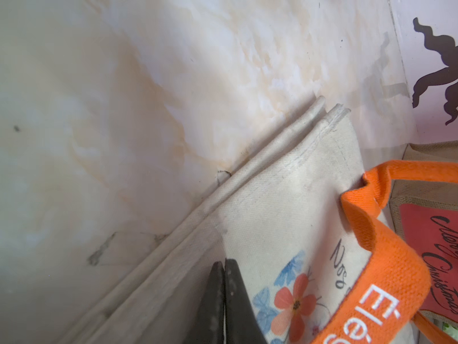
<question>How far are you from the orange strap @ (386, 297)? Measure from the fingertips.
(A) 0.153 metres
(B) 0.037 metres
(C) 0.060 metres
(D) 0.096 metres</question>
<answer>(D)</answer>
